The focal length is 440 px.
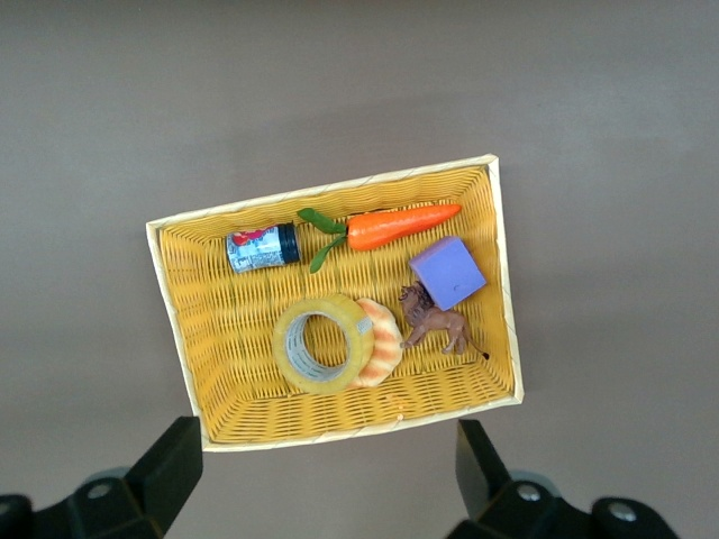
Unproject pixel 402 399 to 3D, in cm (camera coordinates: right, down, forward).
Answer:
(5.0, 15.8, 53.8)

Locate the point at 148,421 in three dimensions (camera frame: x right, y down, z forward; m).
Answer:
(-0.281, 0.198, 0.568)

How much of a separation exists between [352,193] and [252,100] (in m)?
0.172

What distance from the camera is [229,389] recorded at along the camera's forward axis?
0.559 meters

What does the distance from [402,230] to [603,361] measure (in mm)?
319

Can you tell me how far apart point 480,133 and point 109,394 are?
1.895 ft

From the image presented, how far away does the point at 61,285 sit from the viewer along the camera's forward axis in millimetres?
543

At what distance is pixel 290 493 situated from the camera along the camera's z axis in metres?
0.585

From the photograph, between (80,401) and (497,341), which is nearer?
(497,341)

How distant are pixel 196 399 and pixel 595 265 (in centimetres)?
51.8

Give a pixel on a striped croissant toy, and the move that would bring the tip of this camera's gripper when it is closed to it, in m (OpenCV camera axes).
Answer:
[383,343], offset (0.036, 0.026, 0.360)

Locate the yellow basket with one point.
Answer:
[338,408]

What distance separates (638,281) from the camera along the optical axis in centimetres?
55.1

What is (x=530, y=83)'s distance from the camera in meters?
0.520

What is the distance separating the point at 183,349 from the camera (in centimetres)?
49.9

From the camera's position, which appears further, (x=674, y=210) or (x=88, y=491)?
(x=674, y=210)

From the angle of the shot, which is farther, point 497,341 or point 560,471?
point 560,471

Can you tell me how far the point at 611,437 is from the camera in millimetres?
577

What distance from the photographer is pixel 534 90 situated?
0.521 m
